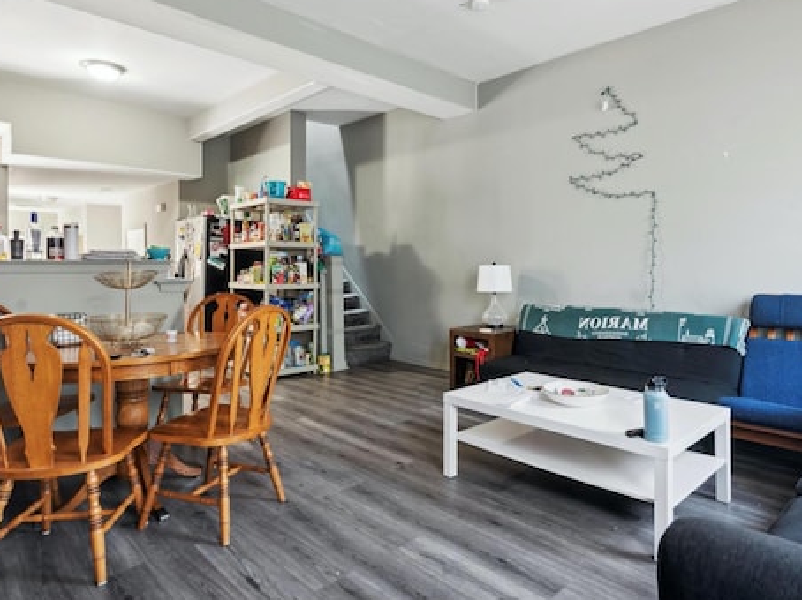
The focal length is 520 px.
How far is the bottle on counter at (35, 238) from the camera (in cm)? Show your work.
Endpoints: (32, 210), (35, 259)
Actual size: about 28.4 cm
Size in pixels = sqrt((35 - 32)^2 + (259 - 210)^2) = 49 px
Depth = focal length * actual size / size in pixels = 520 * 28.4 / 49 = 301.4 cm
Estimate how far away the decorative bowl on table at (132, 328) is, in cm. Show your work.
Endpoints: (87, 323), (165, 320)
Actual size: about 33.4 cm
Size in pixels = sqrt((165 - 87)^2 + (323 - 320)^2) = 78 px
Depth = focal length * actual size / size in pixels = 520 * 33.4 / 78 = 222.7 cm
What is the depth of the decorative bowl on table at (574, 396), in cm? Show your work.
Endpoints: (539, 390), (608, 394)
Actual size: about 33.0 cm
Size in pixels = sqrt((608 - 539)^2 + (394 - 390)^2) = 69 px
Depth = focal length * actual size / size in pixels = 520 * 33.0 / 69 = 248.7 cm
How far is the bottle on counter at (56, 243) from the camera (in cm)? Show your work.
Endpoints: (54, 226), (55, 260)
Actual size: about 19.5 cm
Size in pixels = sqrt((55 - 54)^2 + (260 - 226)^2) = 34 px
Depth = focal length * actual size / size in pixels = 520 * 19.5 / 34 = 298.2 cm
